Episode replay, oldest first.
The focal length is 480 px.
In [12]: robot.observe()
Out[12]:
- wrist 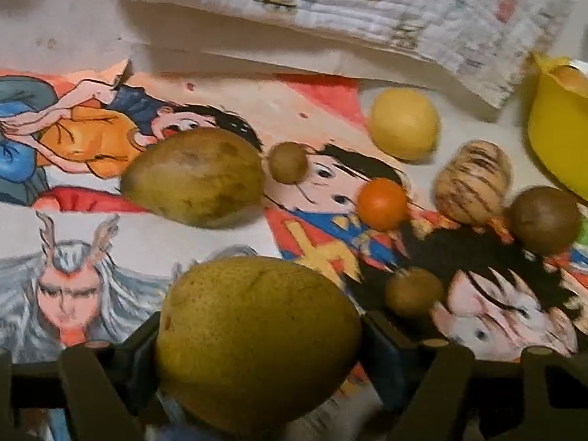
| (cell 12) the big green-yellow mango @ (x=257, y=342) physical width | 5.3 centimetres. |
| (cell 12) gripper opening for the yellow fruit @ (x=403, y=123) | 5.6 centimetres. |
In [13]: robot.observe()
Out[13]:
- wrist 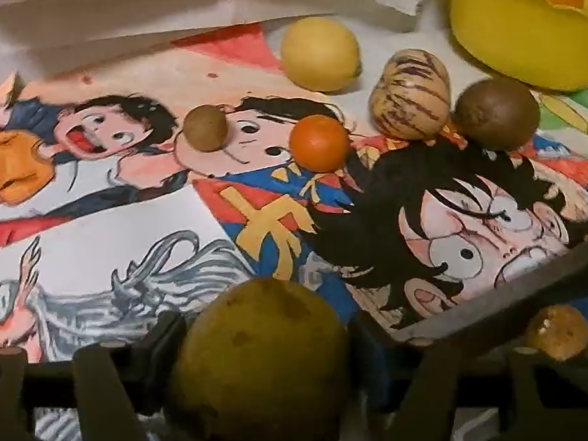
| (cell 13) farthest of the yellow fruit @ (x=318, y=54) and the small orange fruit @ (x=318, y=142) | The yellow fruit. |
